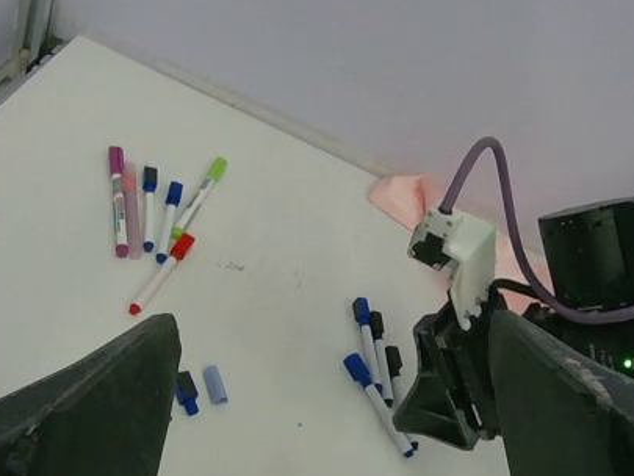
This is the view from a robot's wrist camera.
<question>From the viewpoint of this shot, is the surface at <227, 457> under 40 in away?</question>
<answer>Yes.</answer>
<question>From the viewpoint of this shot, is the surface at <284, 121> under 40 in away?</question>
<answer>Yes.</answer>
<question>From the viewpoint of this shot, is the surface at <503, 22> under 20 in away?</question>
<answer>No.</answer>
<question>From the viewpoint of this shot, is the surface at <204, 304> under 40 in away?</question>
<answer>Yes.</answer>
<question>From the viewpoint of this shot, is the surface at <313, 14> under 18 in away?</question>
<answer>No.</answer>
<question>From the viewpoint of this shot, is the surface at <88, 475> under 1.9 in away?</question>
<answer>No.</answer>
